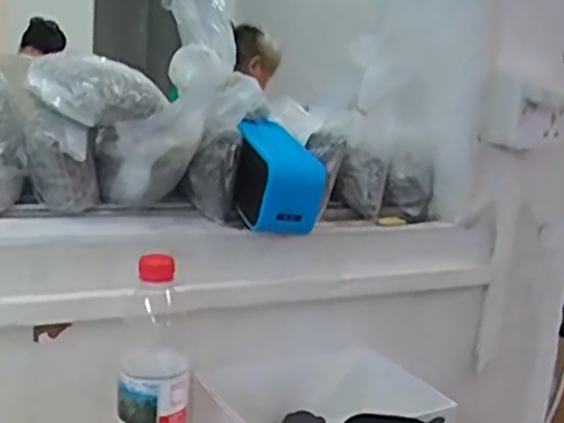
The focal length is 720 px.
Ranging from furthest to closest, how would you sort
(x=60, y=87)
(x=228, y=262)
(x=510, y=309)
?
(x=510, y=309), (x=228, y=262), (x=60, y=87)

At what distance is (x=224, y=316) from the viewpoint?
0.742 metres

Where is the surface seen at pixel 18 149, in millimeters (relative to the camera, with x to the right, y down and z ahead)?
(-253, -60, 680)

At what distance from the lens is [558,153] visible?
94.9 cm

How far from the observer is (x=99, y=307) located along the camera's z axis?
0.660 meters

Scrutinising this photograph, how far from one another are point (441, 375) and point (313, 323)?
230 mm

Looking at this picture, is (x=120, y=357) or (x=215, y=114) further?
(x=215, y=114)

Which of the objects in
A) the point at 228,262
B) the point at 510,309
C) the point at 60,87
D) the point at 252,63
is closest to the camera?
the point at 60,87

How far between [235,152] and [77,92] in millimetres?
193

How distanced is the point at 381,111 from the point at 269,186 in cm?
34.0

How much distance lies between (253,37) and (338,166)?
1.596m

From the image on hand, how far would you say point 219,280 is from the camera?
0.732 m

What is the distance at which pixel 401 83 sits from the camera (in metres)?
0.929

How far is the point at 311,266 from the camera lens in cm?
79.2

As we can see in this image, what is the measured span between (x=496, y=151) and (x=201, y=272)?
393 millimetres

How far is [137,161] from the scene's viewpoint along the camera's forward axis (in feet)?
2.281

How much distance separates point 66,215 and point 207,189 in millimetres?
148

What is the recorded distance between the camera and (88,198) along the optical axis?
0.704 metres

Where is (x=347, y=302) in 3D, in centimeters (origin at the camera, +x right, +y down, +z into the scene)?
(7.6, 10.6, 83.5)

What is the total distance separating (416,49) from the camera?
871 mm

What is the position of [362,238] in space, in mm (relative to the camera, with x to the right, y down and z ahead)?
(90, 31, 817)

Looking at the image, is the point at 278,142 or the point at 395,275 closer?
the point at 278,142

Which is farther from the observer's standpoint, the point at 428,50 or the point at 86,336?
the point at 428,50
